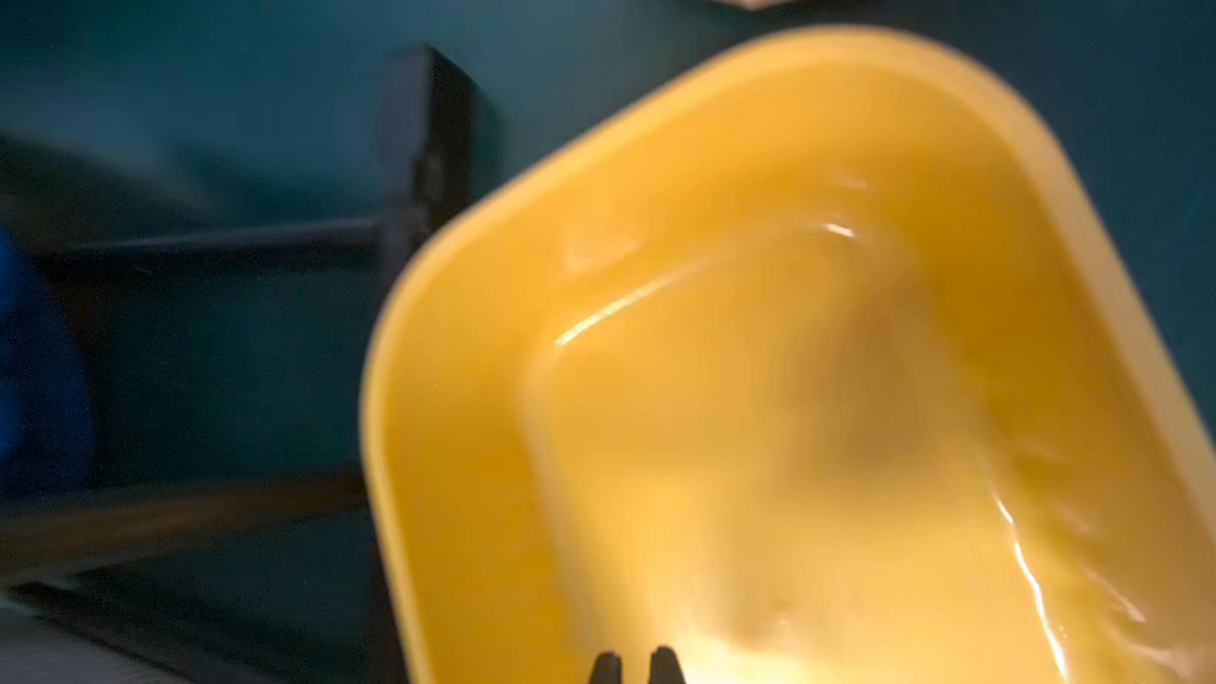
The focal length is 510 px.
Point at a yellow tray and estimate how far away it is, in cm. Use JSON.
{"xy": [777, 410], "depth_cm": 16.2}
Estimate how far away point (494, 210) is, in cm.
13.1
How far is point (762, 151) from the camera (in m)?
0.132
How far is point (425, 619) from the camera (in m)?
0.130
